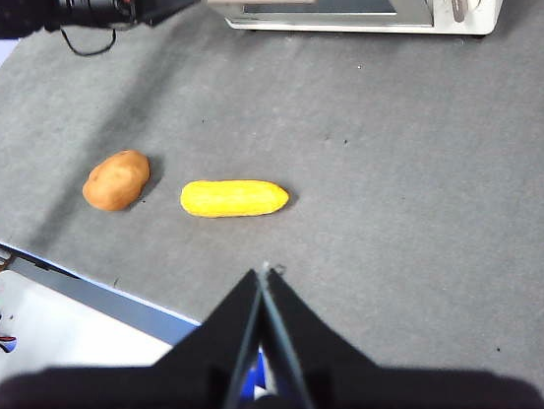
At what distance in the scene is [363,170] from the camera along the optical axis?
0.506 meters

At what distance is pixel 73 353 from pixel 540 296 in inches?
19.65

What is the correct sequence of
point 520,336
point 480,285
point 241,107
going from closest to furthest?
point 520,336 → point 480,285 → point 241,107

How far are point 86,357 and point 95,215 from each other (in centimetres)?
19.0

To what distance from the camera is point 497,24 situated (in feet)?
1.752

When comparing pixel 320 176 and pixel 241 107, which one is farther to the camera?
pixel 241 107

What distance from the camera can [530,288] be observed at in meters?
0.397

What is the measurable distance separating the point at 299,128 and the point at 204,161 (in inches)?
5.36

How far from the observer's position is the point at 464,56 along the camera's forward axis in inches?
20.79

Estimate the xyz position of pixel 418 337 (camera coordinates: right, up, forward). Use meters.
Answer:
(0.133, -0.121, 0.410)

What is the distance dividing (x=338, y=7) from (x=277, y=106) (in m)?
0.144

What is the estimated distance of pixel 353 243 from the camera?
471mm

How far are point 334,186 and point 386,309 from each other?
0.149m

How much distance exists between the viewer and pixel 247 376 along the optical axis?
10.1 centimetres

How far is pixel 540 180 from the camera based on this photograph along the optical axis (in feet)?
1.429

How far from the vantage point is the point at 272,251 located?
0.500 metres

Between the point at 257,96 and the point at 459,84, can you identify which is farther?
the point at 257,96

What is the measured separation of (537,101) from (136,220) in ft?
1.615

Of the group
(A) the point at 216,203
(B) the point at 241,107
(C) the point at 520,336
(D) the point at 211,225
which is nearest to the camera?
(C) the point at 520,336

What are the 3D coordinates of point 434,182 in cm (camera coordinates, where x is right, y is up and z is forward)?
(17.1, 2.3, 47.1)

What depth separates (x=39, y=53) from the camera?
2.848 feet

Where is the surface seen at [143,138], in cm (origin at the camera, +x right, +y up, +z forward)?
(-19.2, 9.9, 65.7)

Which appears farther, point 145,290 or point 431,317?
point 145,290
